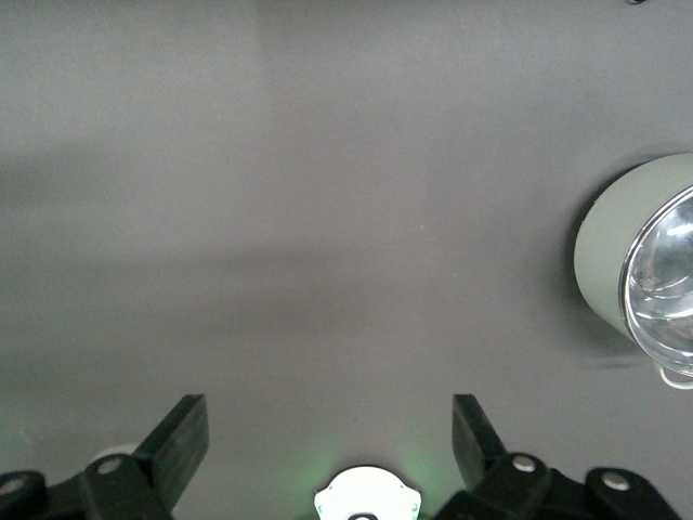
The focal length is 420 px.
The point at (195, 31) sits 51.4 centimeters from the camera.
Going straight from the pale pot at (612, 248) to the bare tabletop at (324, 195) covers 36.3 centimeters.
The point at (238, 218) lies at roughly 58.5 centimeters from the camera.
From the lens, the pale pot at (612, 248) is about 49.3 centimeters away.
